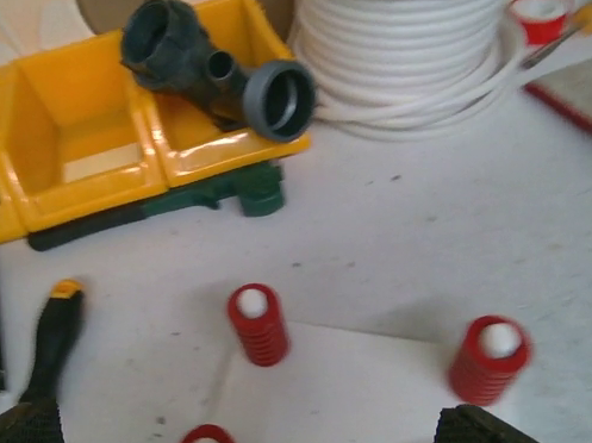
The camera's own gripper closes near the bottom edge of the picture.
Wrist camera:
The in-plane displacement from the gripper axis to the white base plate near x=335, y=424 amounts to 0.046 m right and 0.118 m down.
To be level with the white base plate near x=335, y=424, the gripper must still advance 0.125 m.
